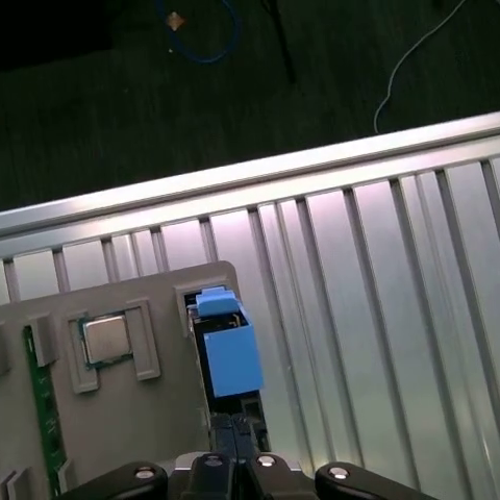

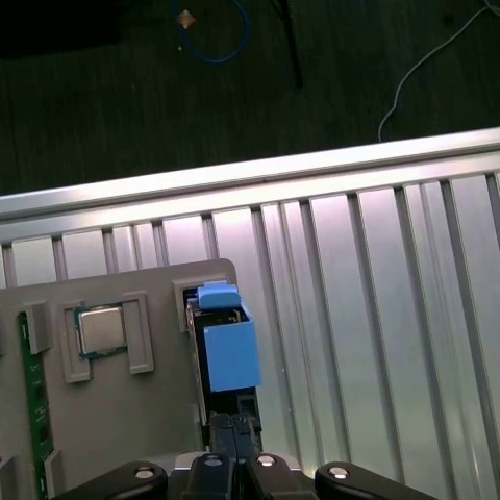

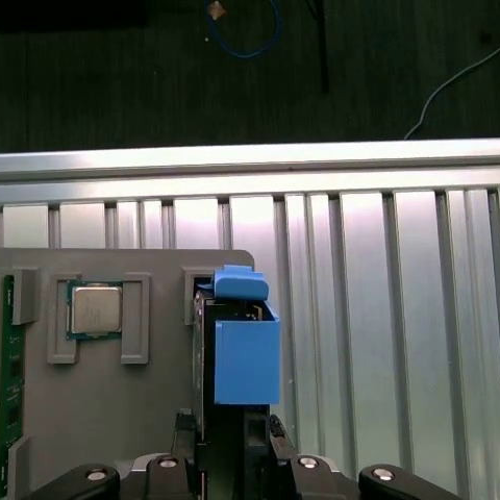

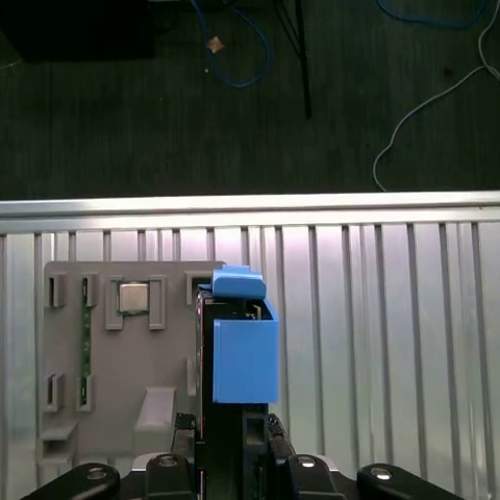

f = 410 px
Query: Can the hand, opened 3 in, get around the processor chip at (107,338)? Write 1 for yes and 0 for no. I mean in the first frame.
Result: 1
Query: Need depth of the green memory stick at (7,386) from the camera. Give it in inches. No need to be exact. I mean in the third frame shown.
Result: Maybe 10 in.
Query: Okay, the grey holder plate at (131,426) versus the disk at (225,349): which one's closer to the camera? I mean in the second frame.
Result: The disk is closer to the camera.
